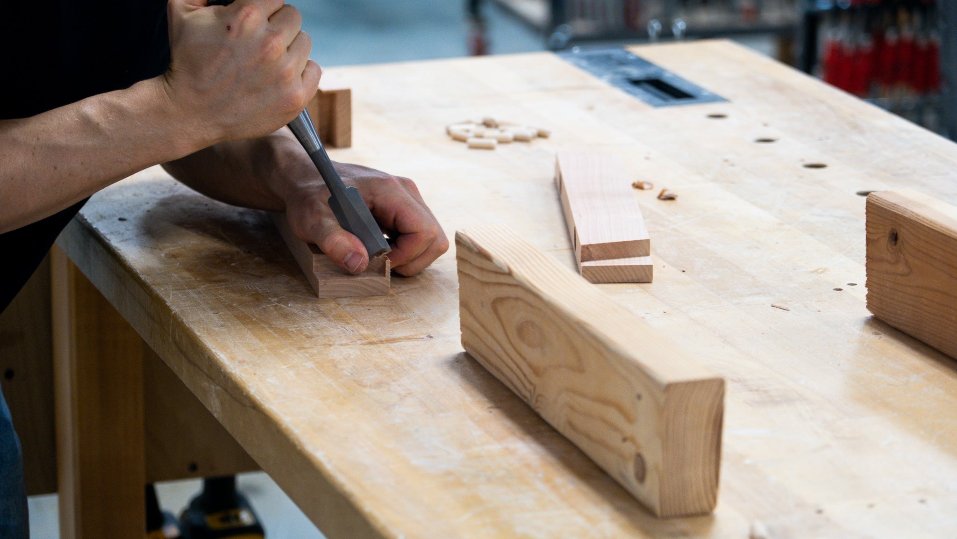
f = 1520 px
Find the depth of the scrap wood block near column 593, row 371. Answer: 96.6 cm
